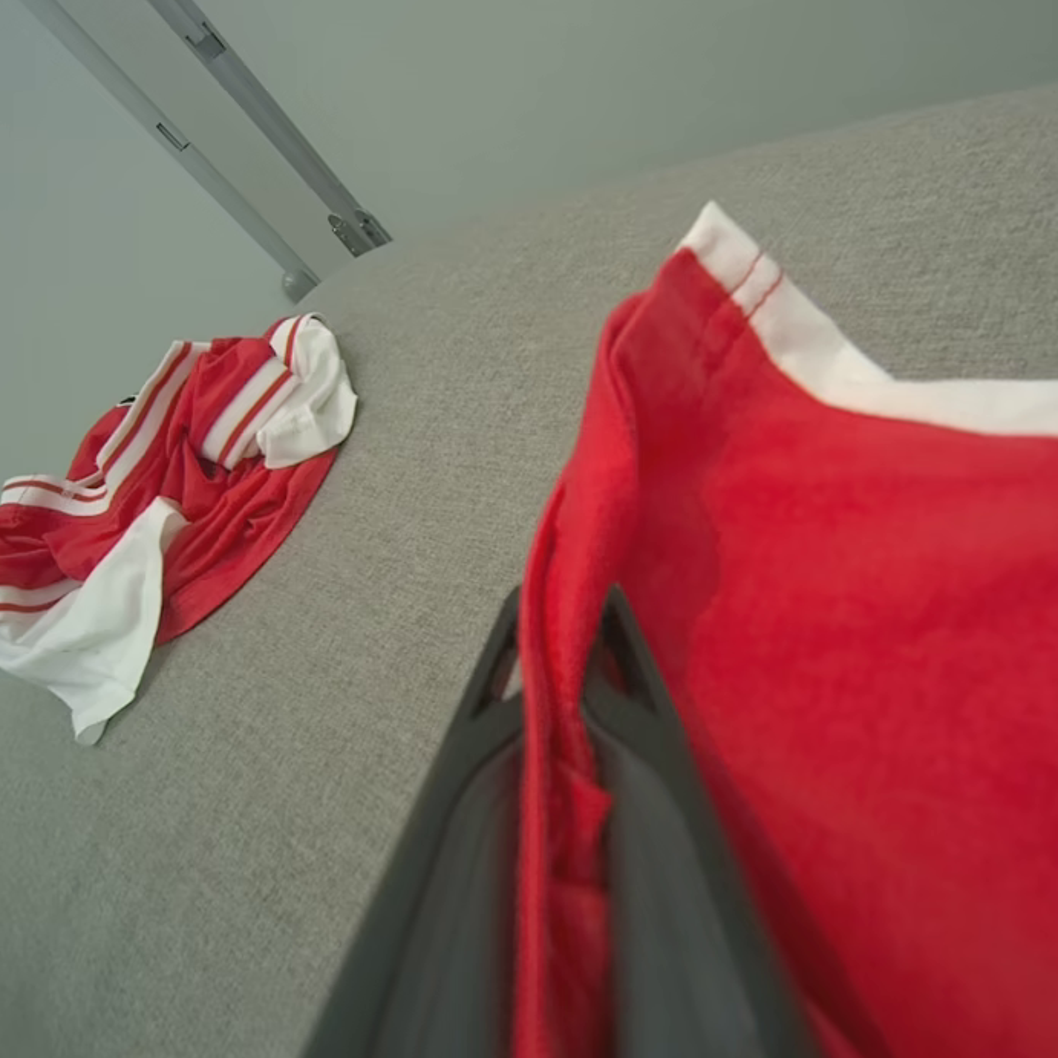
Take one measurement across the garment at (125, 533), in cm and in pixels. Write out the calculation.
Actual span ~ 22.0 cm
Opposite edges: (0, 666), (323, 325)
Span in pixels = sqrt((323 - 0)**2 + (666 - 325)**2) = 470 px
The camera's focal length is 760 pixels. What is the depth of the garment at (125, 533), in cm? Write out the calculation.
Depth = focal length * actual span / span in pixels = 760 * 22.0 / 470 = 35.6 cm
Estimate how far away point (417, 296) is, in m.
0.404
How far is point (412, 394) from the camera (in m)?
0.334
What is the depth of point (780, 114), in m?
0.595
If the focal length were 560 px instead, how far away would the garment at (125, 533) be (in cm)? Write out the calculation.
Depth = focal length * actual span / span in pixels = 560 * 22.0 / 470 = 26.2 cm
